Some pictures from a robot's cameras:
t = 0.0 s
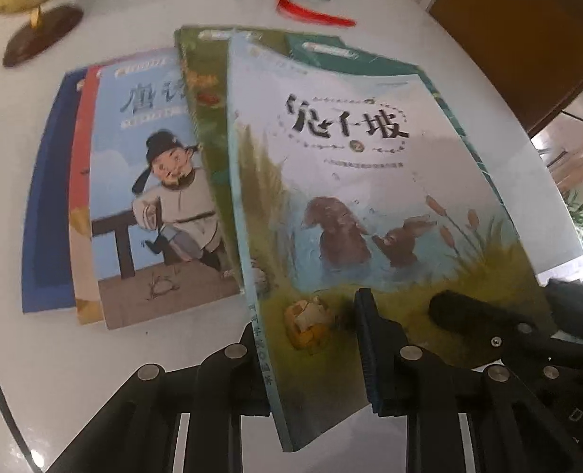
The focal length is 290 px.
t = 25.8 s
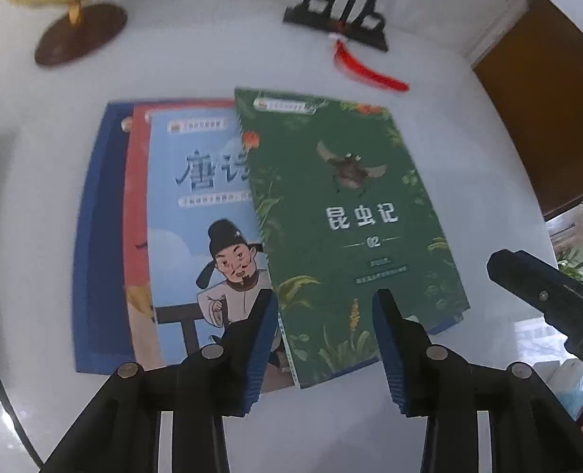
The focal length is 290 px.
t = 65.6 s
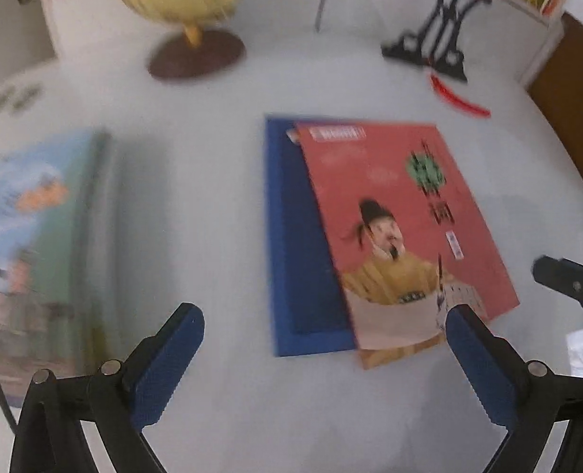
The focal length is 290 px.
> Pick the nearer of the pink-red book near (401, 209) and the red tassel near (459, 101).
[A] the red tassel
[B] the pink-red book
[B] the pink-red book
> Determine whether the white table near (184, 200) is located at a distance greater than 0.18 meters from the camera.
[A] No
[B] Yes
[B] Yes
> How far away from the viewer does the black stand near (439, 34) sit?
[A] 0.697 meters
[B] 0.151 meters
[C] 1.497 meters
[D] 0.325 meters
[D] 0.325 meters
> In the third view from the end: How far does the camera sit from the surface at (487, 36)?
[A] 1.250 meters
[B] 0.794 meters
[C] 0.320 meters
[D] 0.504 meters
[C] 0.320 meters
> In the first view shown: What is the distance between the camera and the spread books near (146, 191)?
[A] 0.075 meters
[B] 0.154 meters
[B] 0.154 meters
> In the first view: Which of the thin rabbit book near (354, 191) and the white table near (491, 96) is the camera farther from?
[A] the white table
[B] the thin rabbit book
[A] the white table
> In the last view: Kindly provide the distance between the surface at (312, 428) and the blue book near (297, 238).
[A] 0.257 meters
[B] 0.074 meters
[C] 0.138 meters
[C] 0.138 meters
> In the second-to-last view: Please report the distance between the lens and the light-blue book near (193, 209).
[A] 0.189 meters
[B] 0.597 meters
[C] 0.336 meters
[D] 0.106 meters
[A] 0.189 meters
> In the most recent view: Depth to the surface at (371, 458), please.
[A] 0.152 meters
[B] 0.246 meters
[A] 0.152 meters
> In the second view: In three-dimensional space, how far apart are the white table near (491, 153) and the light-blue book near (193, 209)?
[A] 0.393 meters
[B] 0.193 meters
[A] 0.393 meters
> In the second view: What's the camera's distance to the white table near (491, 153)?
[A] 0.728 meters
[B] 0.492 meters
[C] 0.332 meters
[C] 0.332 meters
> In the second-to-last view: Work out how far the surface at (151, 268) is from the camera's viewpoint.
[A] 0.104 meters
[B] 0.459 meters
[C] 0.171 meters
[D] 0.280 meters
[C] 0.171 meters
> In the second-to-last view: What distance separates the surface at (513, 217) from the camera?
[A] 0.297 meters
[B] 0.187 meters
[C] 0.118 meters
[A] 0.297 meters
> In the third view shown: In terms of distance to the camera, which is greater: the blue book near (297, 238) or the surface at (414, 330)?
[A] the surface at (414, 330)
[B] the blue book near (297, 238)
[B] the blue book near (297, 238)
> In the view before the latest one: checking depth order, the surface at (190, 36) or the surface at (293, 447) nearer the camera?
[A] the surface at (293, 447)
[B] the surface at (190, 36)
[A] the surface at (293, 447)
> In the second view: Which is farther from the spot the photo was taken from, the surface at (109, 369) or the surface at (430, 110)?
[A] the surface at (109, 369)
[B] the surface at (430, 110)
[B] the surface at (430, 110)
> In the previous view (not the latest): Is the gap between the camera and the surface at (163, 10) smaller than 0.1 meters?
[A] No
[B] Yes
[A] No
